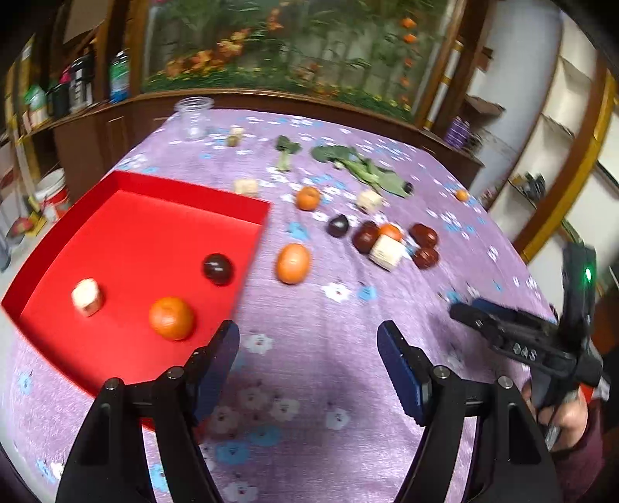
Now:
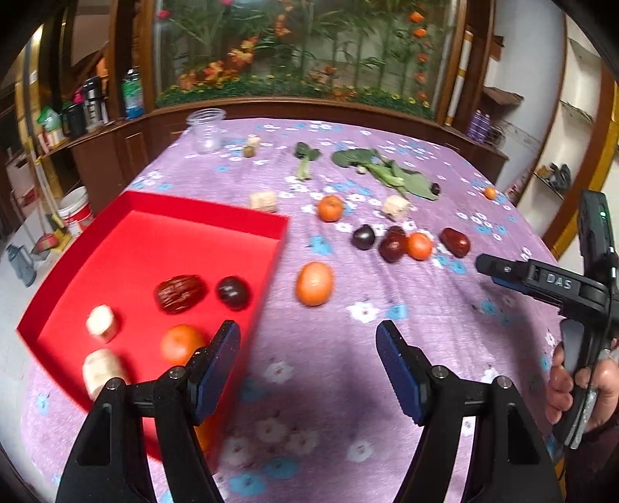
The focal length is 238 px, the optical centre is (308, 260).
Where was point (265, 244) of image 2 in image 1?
[247, 227]
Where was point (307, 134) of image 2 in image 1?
[288, 129]
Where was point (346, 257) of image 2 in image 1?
[321, 242]
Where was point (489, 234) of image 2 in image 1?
[457, 232]
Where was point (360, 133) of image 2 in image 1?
[340, 131]
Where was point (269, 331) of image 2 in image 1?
[250, 305]
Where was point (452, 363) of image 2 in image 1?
[419, 342]
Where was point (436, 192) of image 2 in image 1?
[408, 191]
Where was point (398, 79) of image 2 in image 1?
[382, 81]
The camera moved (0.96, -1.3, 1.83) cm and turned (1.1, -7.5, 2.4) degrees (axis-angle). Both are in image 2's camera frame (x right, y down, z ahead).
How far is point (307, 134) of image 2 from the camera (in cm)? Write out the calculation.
Match in image 1: (288, 129)
Lens distortion: too large to triangulate
Depth ≈ 53.2 cm
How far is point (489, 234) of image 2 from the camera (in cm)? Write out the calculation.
Match in image 1: (457, 232)
Lens distortion: too large to triangulate
Depth ≈ 32.6 cm
